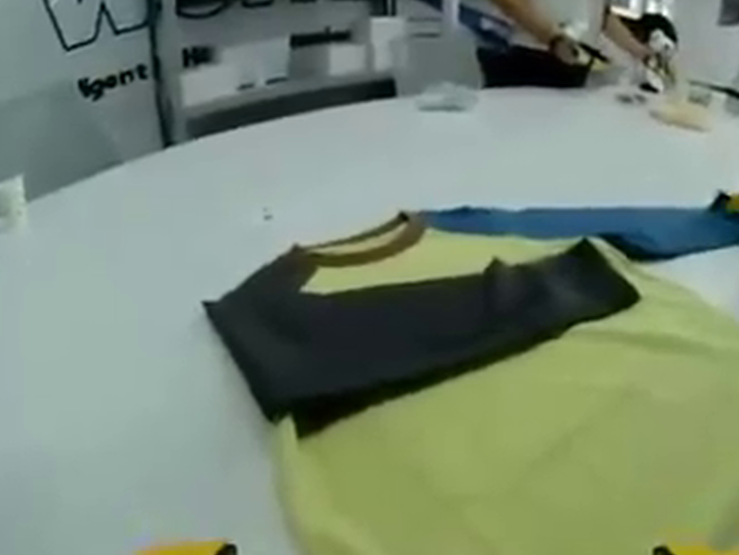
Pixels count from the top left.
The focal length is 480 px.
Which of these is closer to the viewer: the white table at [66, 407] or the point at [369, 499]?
point at [369, 499]

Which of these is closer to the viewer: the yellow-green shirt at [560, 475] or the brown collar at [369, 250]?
yellow-green shirt

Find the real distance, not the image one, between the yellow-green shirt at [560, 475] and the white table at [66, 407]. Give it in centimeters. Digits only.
32.9

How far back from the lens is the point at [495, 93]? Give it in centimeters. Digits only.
131.2

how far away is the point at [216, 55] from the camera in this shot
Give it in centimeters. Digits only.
212.9

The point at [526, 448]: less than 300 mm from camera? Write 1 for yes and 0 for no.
1

